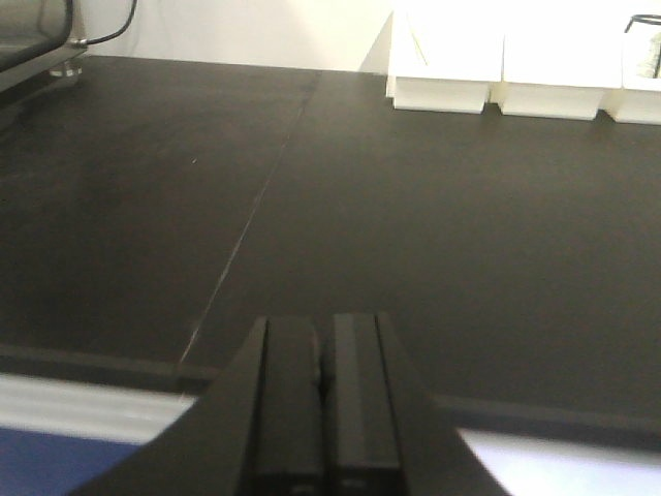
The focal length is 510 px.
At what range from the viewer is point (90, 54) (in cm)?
98.3

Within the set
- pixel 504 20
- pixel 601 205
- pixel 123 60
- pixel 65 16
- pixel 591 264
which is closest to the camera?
pixel 591 264

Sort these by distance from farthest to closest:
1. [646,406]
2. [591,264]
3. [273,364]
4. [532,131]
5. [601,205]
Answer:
[532,131] → [601,205] → [591,264] → [646,406] → [273,364]

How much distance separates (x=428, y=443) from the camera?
0.242ft

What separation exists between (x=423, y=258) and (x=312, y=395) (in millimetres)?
348

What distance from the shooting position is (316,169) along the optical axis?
1.880 feet

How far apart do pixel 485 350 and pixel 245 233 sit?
223mm

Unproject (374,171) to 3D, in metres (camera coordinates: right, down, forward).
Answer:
(0.062, -0.060, 0.575)

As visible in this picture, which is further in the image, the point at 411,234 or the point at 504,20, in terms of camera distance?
the point at 504,20

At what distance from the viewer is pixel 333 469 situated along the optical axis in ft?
0.244

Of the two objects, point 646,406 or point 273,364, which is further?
point 646,406

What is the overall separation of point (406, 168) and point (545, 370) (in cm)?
30.2

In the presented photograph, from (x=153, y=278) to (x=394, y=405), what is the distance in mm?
339

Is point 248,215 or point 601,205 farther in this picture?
point 601,205

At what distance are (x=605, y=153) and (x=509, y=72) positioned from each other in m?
0.172

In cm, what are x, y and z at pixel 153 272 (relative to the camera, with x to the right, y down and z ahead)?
(-13.0, 3.8, 39.9)

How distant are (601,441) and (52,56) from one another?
87.3cm

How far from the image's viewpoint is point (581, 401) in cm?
30.5

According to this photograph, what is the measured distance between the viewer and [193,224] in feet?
1.515

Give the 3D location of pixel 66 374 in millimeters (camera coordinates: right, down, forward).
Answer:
(-164, 98, 333)

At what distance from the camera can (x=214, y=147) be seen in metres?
0.618

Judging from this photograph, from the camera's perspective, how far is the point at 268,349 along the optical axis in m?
0.103

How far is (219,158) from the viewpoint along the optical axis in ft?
1.940
